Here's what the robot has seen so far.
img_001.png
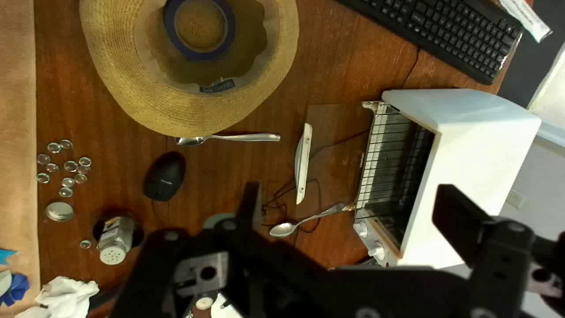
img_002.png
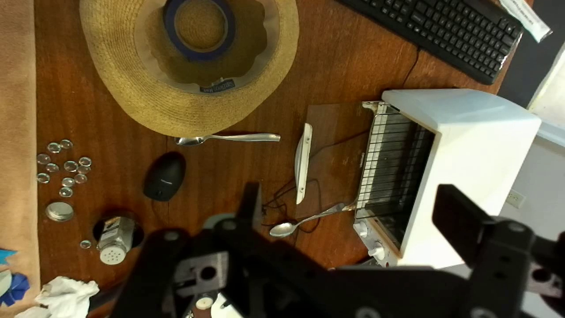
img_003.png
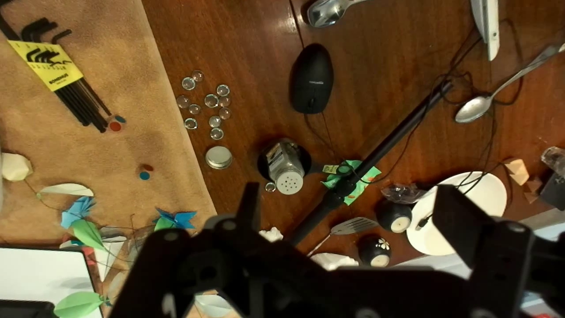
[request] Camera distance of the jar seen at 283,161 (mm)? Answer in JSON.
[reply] {"value_mm": 488}
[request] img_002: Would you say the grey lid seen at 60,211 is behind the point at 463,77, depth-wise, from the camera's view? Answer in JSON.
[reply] {"value": false}
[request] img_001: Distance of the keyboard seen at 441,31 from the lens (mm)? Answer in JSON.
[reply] {"value_mm": 649}
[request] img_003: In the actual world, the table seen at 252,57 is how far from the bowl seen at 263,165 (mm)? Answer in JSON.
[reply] {"value_mm": 173}
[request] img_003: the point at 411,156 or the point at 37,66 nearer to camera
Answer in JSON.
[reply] {"value": "point at 37,66"}
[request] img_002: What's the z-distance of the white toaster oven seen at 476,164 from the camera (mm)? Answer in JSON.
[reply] {"value_mm": 621}
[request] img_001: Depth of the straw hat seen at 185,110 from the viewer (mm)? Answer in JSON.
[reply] {"value_mm": 476}
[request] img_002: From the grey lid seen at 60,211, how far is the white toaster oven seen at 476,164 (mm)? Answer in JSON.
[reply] {"value_mm": 798}
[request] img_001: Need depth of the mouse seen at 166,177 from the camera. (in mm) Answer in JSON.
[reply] {"value_mm": 613}
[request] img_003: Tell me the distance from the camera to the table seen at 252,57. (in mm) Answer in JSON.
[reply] {"value_mm": 484}
